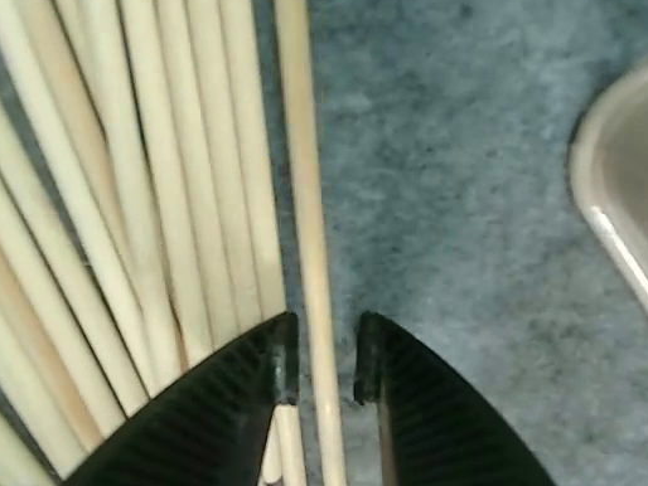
Prompt: How far is the spot at pixel x=459, y=338 from me, looking through this camera? No need to be exact.
Response: Approximately 127 mm.

Prompt: How far is the single chopstick at x=303, y=174 from me, looking through this camera? No need to be exact.
Response: Approximately 113 mm.

Prompt: Estimate depth: the spot at pixel x=576, y=188. No need to be exact.
Response: Approximately 114 mm.

Prompt: Say the depth of the spot at pixel x=115, y=200. No need to be exact.
Response: Approximately 114 mm.

